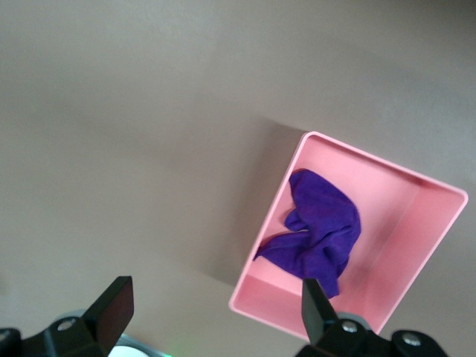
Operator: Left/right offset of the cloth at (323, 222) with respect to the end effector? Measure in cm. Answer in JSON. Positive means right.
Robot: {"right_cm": 15.1}
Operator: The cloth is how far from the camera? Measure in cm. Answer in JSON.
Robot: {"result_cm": 47.4}
